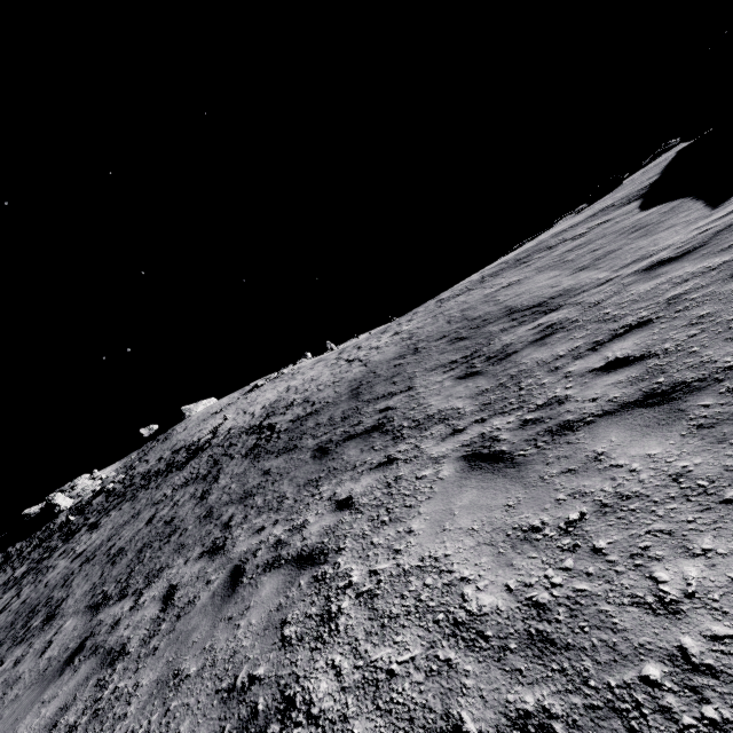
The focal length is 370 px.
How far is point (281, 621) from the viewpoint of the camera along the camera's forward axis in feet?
11.8

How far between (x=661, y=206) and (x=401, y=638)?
50.4 feet

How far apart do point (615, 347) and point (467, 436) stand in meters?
2.24

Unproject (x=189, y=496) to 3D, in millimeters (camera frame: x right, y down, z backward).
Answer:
(-6563, 4822, -13594)

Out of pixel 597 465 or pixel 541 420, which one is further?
pixel 541 420

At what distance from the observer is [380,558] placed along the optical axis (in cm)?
359

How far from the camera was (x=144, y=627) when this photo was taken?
6.01m

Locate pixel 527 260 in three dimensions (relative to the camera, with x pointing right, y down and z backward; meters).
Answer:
(8.77, -5.78, -19.98)

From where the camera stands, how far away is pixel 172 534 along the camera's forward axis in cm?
1057

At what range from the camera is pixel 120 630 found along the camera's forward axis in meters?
6.45

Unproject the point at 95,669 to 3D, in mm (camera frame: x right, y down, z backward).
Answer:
(-4143, 4633, -5605)

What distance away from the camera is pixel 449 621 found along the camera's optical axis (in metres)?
2.41

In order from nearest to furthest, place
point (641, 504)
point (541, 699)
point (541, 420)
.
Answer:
point (541, 699) < point (641, 504) < point (541, 420)

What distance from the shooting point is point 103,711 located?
14.2 feet

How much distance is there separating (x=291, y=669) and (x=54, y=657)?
26.2 ft

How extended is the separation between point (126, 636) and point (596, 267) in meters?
13.3

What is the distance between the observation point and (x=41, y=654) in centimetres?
787

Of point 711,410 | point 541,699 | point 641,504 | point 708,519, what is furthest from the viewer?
point 711,410

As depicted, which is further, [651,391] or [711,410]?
[651,391]

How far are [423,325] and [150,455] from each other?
33064 millimetres

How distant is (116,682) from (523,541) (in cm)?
575

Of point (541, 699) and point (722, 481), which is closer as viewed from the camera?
point (541, 699)

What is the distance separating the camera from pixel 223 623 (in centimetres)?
434
